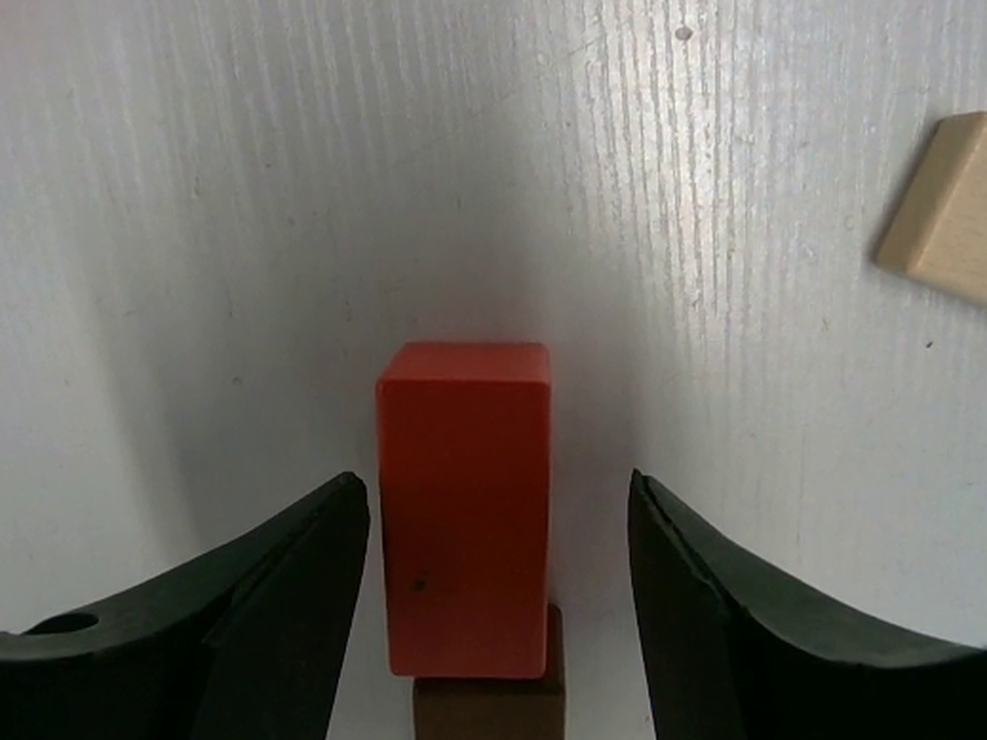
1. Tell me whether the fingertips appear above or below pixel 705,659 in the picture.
Above
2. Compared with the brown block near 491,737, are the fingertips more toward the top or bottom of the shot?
Top
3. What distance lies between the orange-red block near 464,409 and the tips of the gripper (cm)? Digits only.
3.3
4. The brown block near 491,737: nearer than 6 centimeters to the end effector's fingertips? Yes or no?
Yes
